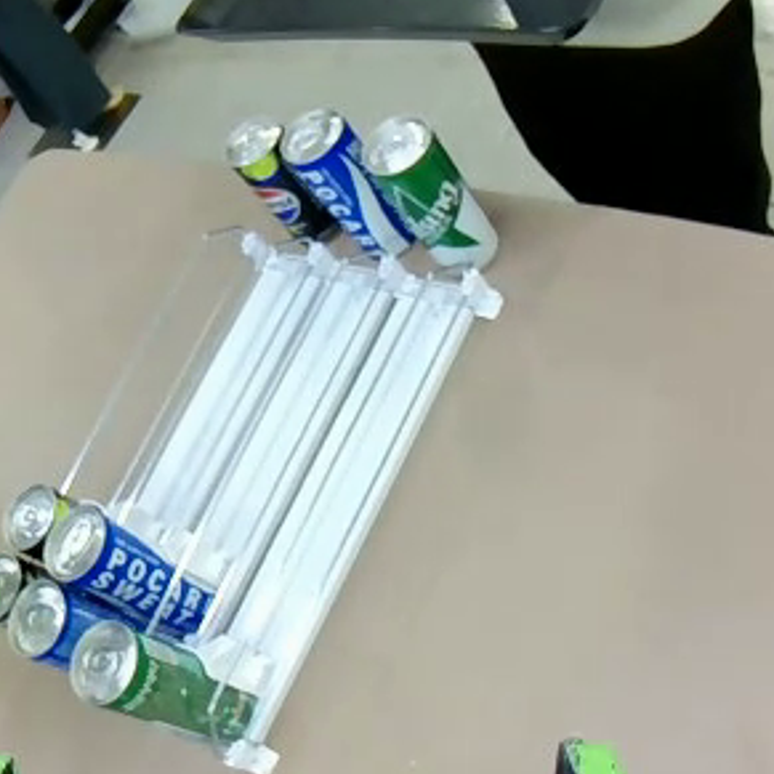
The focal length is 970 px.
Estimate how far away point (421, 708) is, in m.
0.600
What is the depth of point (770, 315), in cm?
57.7
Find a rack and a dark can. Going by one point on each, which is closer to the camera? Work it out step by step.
Rack: at (269, 456), depth ≈ 73.7 cm
Dark can: at (91, 554), depth ≈ 60.2 cm
Compare the depths: 60.2 < 73.7
Closer to the camera: dark can
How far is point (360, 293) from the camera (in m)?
0.754
